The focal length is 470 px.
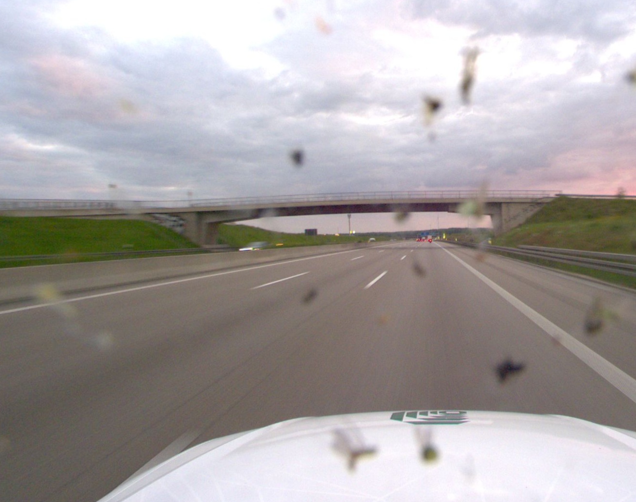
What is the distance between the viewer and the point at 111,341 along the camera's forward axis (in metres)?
7.92

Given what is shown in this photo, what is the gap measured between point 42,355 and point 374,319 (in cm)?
484

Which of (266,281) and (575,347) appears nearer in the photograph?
(575,347)

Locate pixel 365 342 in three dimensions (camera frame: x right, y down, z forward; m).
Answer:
(0.74, 1.31, 6.84)

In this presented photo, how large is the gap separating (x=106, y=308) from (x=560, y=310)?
390 inches

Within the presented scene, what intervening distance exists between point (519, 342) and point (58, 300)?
464 inches

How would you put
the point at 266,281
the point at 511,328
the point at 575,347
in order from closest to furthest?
the point at 575,347, the point at 511,328, the point at 266,281

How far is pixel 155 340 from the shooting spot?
26.1ft

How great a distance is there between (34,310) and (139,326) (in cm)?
401

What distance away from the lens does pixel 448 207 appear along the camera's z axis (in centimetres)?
6501

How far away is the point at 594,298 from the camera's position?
9901 millimetres

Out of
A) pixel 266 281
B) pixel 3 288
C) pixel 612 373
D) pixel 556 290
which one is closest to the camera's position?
pixel 612 373

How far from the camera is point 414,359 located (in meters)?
5.67

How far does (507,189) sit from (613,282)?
53594mm

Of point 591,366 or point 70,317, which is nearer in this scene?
point 591,366

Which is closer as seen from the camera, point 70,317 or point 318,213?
point 70,317

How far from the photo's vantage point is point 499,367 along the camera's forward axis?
509 centimetres

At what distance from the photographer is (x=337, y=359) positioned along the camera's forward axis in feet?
19.6

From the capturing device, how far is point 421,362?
5.50 meters

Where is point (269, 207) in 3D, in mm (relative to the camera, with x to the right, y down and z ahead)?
(-6100, -6202, 69725)

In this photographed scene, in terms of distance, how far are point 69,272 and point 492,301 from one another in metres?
12.1

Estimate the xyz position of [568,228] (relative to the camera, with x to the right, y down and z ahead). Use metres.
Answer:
(19.46, -1.68, 32.96)

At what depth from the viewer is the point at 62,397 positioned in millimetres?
5327
